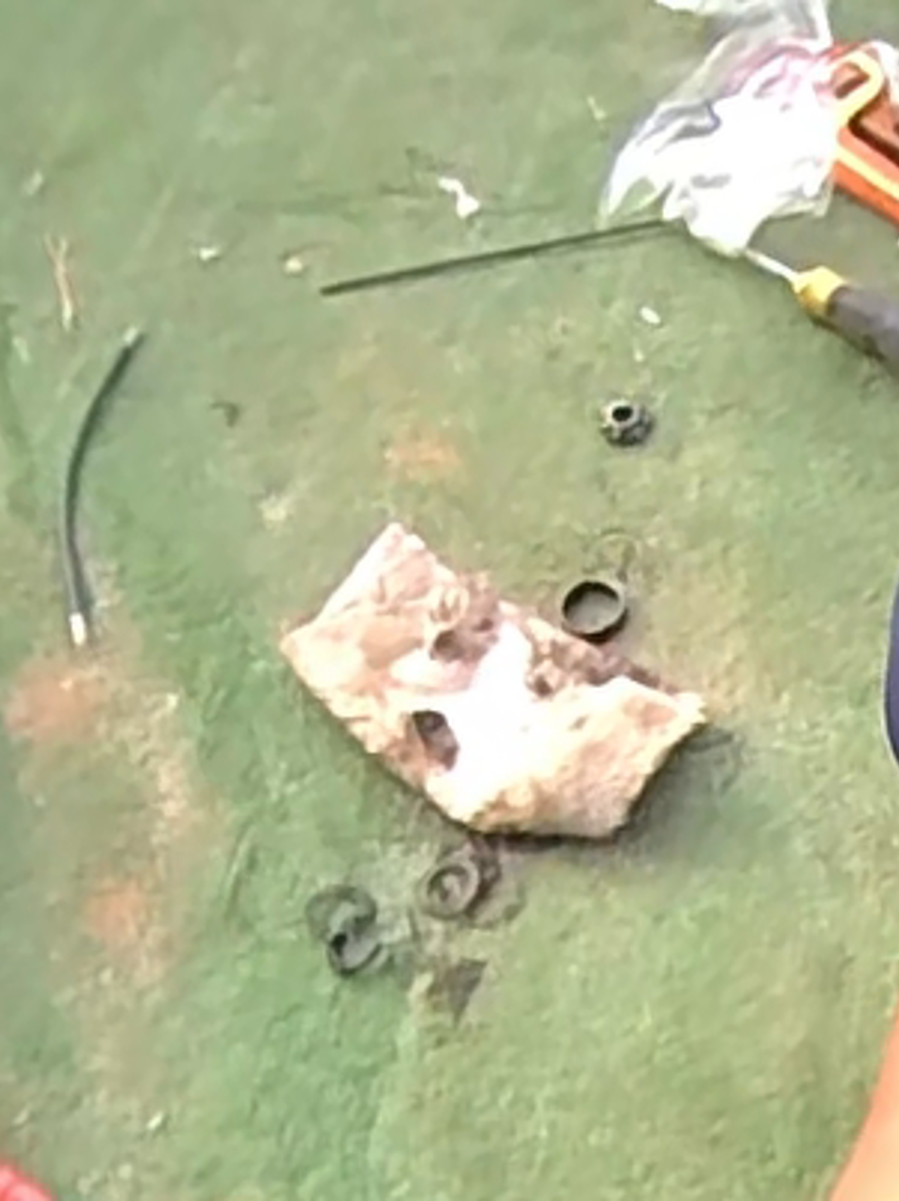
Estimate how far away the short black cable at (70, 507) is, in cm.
85.2
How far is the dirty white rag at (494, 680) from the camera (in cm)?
73.8
